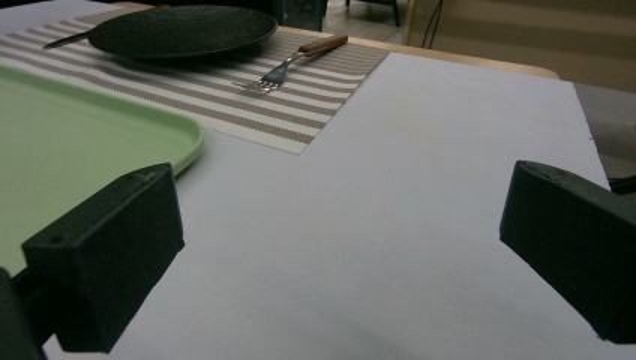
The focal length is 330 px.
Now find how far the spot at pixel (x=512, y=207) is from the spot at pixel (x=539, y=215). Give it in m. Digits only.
0.009
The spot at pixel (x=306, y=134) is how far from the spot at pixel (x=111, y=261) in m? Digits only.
0.194
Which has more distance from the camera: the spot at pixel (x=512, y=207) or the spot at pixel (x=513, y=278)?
spot at pixel (x=513, y=278)
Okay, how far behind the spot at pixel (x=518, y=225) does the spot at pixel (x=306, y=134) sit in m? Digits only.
0.159
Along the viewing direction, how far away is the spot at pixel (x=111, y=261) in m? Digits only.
0.060
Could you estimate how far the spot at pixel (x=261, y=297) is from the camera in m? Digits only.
0.144
